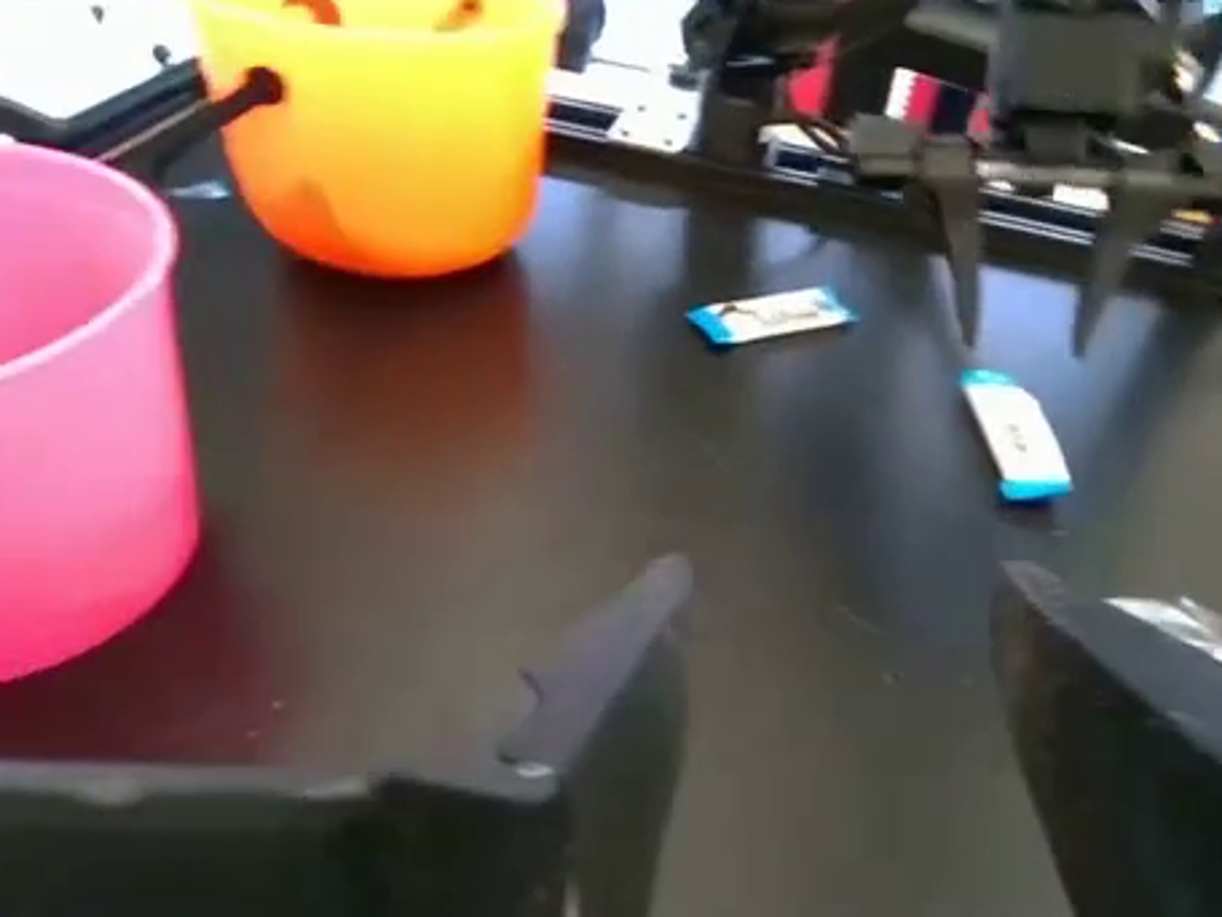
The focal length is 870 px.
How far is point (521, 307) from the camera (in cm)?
46.3
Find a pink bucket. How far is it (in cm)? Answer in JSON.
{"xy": [30, 427], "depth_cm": 21.6}
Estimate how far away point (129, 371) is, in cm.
23.9
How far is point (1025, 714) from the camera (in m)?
0.094
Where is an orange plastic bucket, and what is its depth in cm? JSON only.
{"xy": [389, 162], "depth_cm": 39.6}
